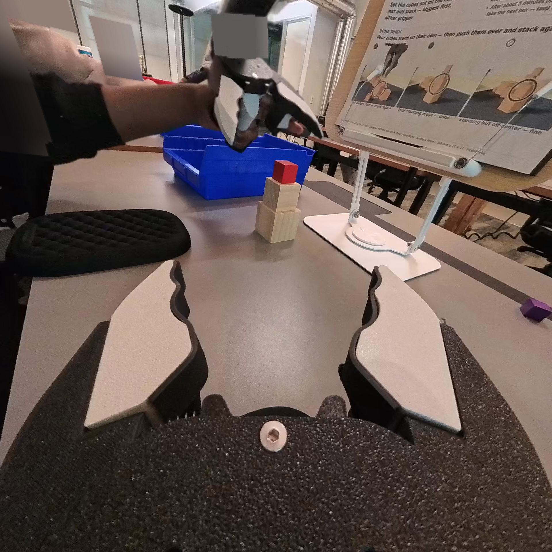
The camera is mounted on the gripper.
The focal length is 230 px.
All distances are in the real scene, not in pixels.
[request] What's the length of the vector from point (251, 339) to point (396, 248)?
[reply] roughly 13.1 in
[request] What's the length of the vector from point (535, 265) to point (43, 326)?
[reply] roughly 134.6 in
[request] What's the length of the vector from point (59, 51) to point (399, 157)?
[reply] roughly 33.6 in
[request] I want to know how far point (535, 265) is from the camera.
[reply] roughly 88.8 in
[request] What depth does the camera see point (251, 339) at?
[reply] roughly 8.6 in
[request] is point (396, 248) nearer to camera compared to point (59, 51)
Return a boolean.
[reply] true
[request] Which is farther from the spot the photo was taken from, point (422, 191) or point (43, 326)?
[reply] point (422, 191)
